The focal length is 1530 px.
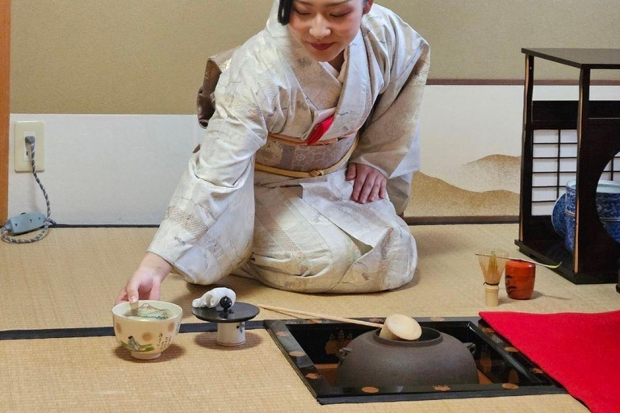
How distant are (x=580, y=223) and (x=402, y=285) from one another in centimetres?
53

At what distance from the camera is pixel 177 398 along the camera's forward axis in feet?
9.26

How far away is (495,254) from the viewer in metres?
3.88

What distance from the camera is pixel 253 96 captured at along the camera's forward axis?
3791mm

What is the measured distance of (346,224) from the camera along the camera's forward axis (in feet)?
13.7

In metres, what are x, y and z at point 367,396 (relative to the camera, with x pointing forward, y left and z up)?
(2.87, -0.11, -0.36)

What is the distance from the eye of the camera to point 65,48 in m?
5.13

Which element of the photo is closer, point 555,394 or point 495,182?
point 555,394

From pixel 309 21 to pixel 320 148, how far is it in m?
0.68

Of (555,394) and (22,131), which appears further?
(22,131)

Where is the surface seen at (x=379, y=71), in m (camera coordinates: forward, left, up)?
(4.12, -0.19, 0.36)

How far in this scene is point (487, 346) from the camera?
3467mm

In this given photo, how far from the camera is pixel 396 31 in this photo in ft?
13.9

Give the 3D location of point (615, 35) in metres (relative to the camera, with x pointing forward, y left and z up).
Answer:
(5.86, -1.17, 0.65)

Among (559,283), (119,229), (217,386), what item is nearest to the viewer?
(217,386)

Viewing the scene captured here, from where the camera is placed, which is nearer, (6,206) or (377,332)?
(377,332)

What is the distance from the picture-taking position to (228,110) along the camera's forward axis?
3811 mm

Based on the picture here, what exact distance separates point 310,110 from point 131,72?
1.45m

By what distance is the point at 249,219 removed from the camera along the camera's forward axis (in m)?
4.01

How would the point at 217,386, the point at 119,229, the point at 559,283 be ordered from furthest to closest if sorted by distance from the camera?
the point at 119,229 → the point at 559,283 → the point at 217,386

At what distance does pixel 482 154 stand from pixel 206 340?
2.59m

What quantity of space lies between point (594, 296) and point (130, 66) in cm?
193

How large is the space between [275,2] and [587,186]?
1.02 meters
